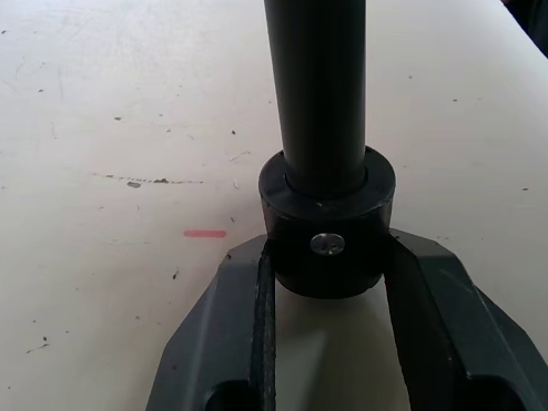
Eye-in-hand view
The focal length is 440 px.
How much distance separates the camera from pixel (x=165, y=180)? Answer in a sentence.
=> The distance between the lens and pixel (x=165, y=180) is 13.6 cm.
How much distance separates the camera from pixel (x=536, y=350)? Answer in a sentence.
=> The distance between the lens and pixel (x=536, y=350) is 6.1 cm.
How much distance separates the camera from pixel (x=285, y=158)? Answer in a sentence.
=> The distance between the lens and pixel (x=285, y=158) is 8.4 cm.
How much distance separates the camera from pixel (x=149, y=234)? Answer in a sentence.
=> The distance between the lens and pixel (x=149, y=234) is 12.1 cm.
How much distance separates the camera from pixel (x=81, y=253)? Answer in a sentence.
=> The distance between the lens and pixel (x=81, y=253) is 11.8 cm.
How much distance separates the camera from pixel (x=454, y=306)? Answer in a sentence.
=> The distance between the lens and pixel (x=454, y=306) is 6.5 cm.
